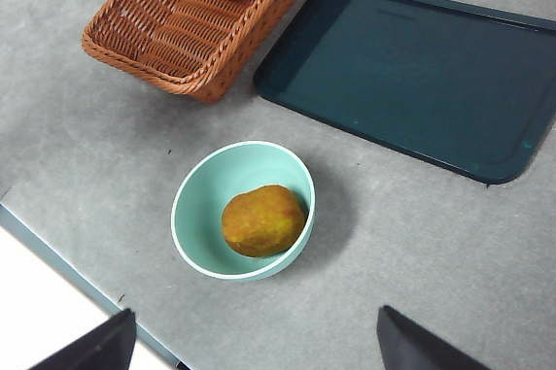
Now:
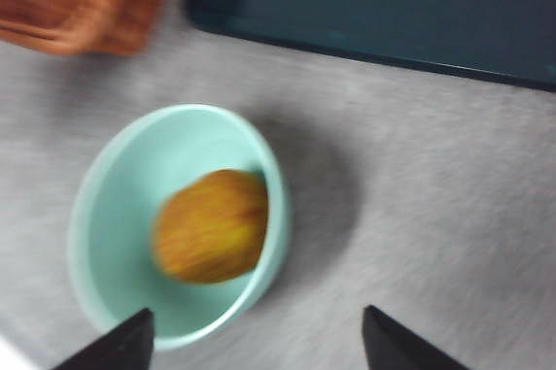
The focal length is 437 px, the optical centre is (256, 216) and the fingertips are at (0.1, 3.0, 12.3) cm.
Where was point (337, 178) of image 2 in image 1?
[343, 207]
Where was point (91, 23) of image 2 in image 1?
[201, 78]
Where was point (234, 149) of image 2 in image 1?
[283, 175]
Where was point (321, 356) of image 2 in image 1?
[317, 312]
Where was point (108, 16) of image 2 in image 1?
[211, 74]
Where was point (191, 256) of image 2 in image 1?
[251, 232]
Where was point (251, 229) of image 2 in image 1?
[290, 223]
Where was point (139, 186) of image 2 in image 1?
[212, 186]
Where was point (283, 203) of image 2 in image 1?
[314, 210]
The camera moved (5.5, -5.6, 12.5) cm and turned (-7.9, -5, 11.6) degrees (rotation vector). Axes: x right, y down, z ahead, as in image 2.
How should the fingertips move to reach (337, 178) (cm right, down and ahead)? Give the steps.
Match in image 1: (343, 207)
Lens distortion: small
With the camera's turn undone = (343, 207) rotated by (7.9, 5, -11.6) degrees = (375, 124)
Shift in y = 124 − 178 = -54 px
Pixels from centre = 124 − 216 = -92 px
Depth = (focal length × move down − pixels from centre × move ahead) ÷ shift = (437 × (-5.6) − (-92) × 12.5) ÷ (-54) = (-2447.2 − (-1150)) ÷ (-54) = -1297.2 ÷ (-54) = 24.0 cm
Right of the camera = (x − centre x) × depth ÷ focal length = (337 − 256) × 24.0 ÷ 437 = 4.4 cm
Down from the camera = (y − centre y) × depth ÷ focal length = (178 − 216) × 24.0 ÷ 437 = -2.1 cm
Offset = (right, down, depth) − fingertips = (4.4, -2.1, 24.0) − (0.1, 3.0, 12.3) = (4.3, -5.1, 11.7) cm
Between the fingers? no
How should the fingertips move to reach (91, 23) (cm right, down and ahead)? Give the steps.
Match in image 1: (201, 78)
Lens distortion: small
With the camera's turn undone = (201, 78) rotated by (7.9, 5, -11.6) degrees = (203, 21)
Shift in x = 203 − 91 = 112 px
Pixels from centre = 203 − 256 = -53 px
Depth = (focal length × move right − pixels from centre × move ahead) ÷ shift = (437 × 5.5 − (-53) × 12.5) ÷ 112 = (2403.5 − (-662.5)) ÷ 112 = 3066 ÷ 112 = 27.4 cm
Right of the camera = (x − centre x) × depth ÷ focal length = (91 − 256) × 27.4 ÷ 437 = -10.3 cm
Down from the camera = (y − centre y) × depth ÷ focal length = (23 − 216) × 27.4 ÷ 437 = -12.1 cm
Offset = (right, down, depth) − fingertips = (-10.3, -12.1, 27.4) − (0.1, 3.0, 12.3) = (-10.4, -15.1, 15.1) cm
Between the fingers? no
